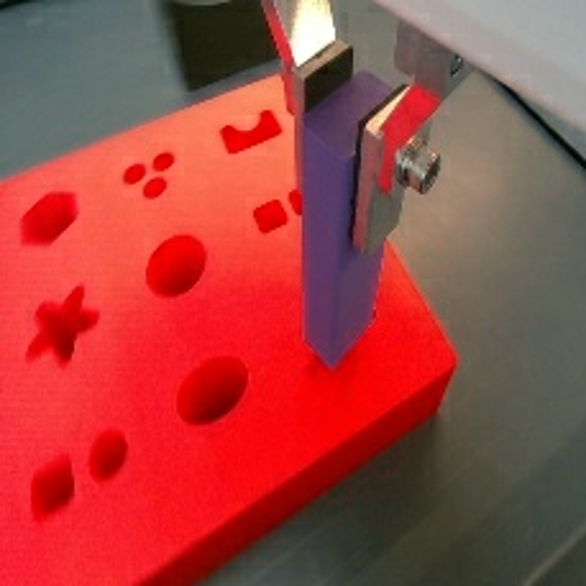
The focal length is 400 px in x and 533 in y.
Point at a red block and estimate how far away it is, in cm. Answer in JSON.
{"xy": [165, 405], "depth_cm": 20.0}
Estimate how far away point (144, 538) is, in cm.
17.3
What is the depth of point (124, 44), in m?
0.444
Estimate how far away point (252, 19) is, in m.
0.392
